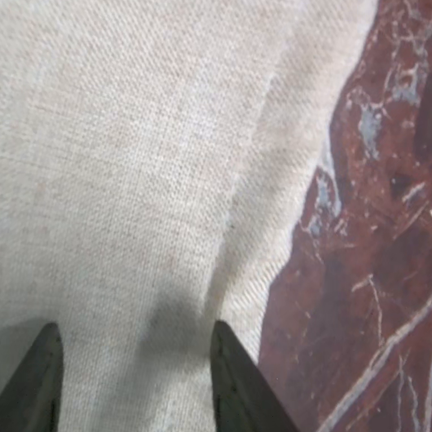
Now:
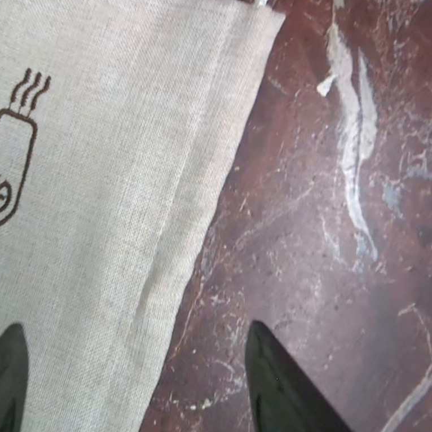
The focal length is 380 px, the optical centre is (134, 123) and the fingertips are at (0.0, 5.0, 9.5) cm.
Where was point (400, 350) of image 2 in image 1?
[347, 336]
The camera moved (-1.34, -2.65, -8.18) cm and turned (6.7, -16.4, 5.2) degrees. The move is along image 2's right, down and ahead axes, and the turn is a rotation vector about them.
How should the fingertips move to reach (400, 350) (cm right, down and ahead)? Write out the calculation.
In image 1: (347, 336)
Lens distortion: small
With the camera's turn undone = (347, 336) rotated by (-6.7, 16.4, -5.2) degrees = (585, 435)
Disparity in x = 585 - 400 = 185 px
Pixels from centre = 585 - 134 = 451 px
Depth = (focal length * move right - pixels from centre * move ahead) / disparity = (380 * (-1.34) - 451 * (-8.18)) / 185 = (-509.2 - (-3689.18)) / 185 = 3179.98 / 185 = 17.2 cm
Right of the camera: about 12.1 cm
Down from the camera: about 9.7 cm
Offset = (right, down, depth) - fingertips = (12.1, 9.7, 17.2) - (0.0, 5.0, 9.5) = (12.1, 4.7, 7.7) cm
Between the fingers? no
